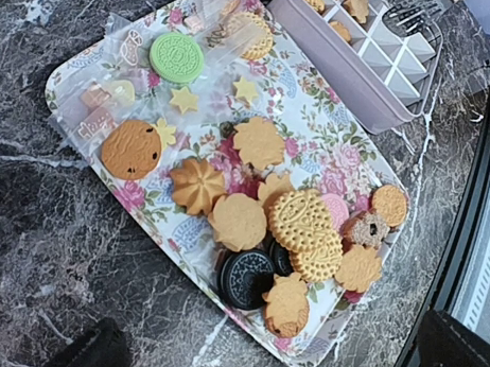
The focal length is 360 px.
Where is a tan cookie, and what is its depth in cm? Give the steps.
Pixel: (130, 151)
Edge pixels: (114, 130), (152, 169)
Size in pixels = √((152 - 114)² + (169 - 130)²) = 54 px
Physical size ≈ 3.7 cm
Depth = focal length · physical size / size in pixels = 360 · 3.7 / 54 = 24.7 cm
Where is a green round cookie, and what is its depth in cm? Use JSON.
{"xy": [175, 55], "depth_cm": 27.2}
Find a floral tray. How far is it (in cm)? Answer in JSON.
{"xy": [331, 155], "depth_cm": 33.5}
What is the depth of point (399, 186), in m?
0.35
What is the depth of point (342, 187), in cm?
33.1
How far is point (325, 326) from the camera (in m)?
0.28
